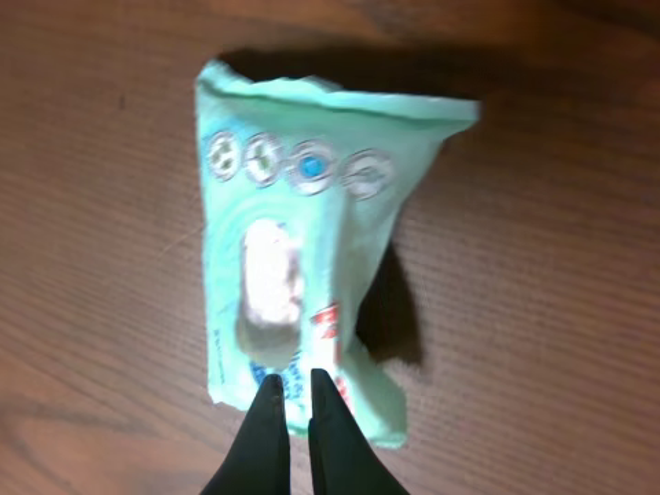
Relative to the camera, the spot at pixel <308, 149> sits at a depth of 11 cm.
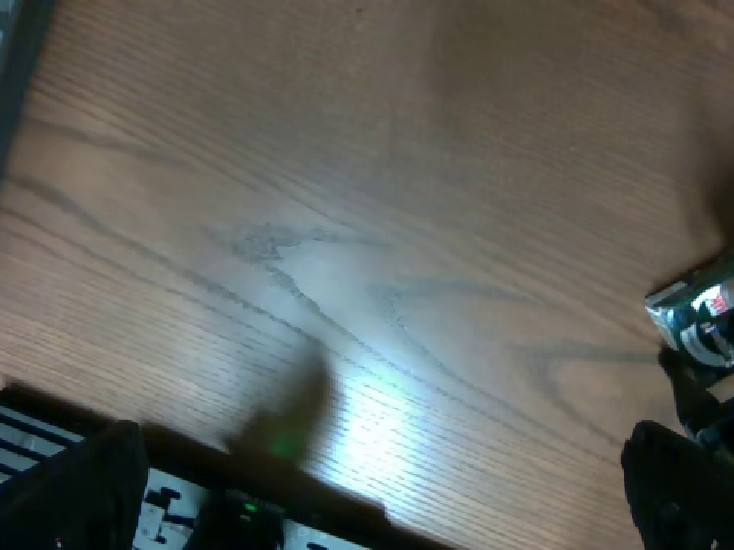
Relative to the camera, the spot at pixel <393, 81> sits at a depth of 31 cm.
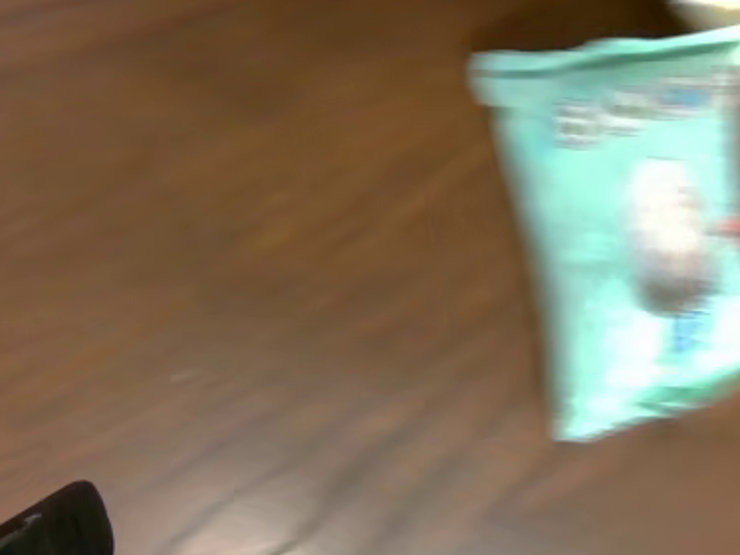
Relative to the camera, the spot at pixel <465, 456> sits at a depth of 22 cm.
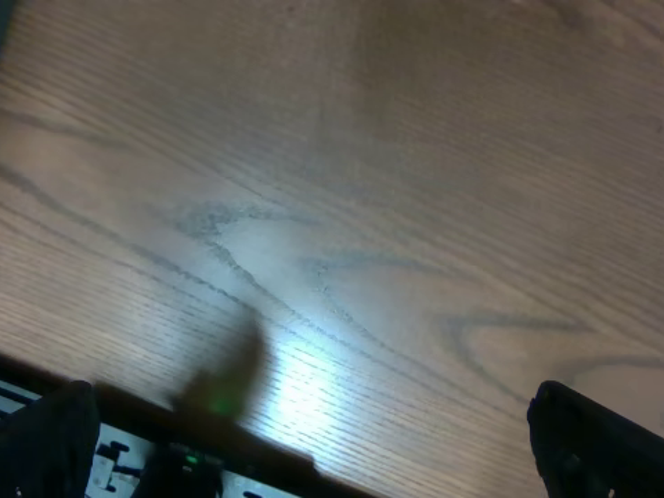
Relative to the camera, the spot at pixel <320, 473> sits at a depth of 37 cm.
